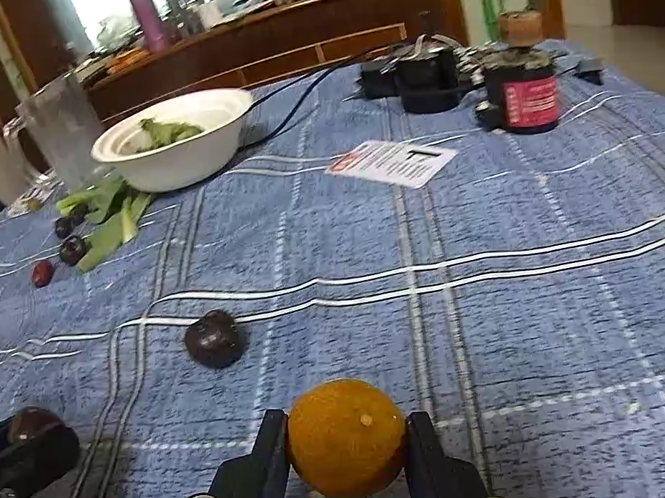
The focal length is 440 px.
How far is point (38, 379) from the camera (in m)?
0.22
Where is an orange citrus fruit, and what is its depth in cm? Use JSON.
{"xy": [347, 437], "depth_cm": 10.0}
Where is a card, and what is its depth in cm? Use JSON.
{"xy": [391, 163], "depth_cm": 29.4}
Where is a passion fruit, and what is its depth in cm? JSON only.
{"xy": [215, 339], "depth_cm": 18.9}
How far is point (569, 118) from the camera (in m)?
0.27
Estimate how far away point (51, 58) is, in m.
1.02
